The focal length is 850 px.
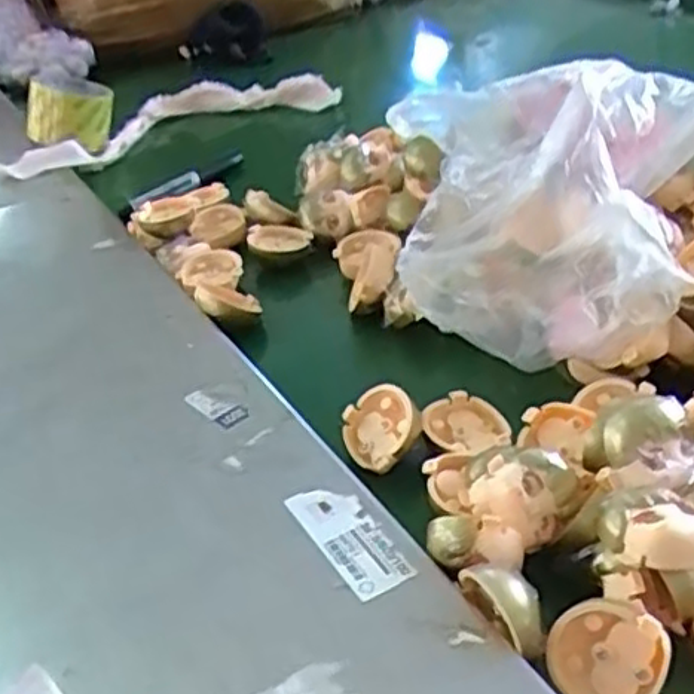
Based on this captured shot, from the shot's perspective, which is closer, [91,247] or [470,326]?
[470,326]

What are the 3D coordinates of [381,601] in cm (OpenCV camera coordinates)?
(1.6, 11.7, 38.8)

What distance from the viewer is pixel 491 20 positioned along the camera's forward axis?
1.416 meters

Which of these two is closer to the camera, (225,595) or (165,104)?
(225,595)

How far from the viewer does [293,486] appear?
1.485 feet

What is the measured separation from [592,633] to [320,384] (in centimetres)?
29.6

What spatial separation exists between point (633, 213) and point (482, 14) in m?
1.018

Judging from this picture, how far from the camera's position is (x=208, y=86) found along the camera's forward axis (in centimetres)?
97.4

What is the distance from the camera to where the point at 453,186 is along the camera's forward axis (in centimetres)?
56.3

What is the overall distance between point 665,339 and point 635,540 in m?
0.169

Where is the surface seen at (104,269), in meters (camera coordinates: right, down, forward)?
(-0.189, -0.060, 0.664)

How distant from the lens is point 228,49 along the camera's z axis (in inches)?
42.46

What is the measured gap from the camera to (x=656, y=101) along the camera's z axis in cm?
53.3

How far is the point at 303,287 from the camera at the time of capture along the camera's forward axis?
2.176 ft

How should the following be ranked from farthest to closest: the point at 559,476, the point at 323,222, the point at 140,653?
the point at 323,222
the point at 559,476
the point at 140,653

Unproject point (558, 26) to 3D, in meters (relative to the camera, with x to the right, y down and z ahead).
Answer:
(0.342, -0.521, 1.446)

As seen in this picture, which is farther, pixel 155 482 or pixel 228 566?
pixel 155 482

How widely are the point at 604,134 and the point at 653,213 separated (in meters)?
0.054

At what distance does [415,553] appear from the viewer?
41.0 cm

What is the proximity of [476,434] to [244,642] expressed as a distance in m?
0.191

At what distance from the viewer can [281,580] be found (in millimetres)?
404

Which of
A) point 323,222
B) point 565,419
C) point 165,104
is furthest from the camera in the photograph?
point 165,104

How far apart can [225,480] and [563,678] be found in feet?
0.657
